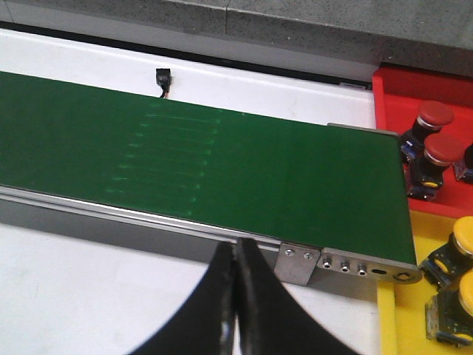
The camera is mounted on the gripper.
How many centimetres is the small black connector from the camera along each axis? The axes are x forward, y left, z up; give signed x, y, z. (52.6, 10.1, 13.6)
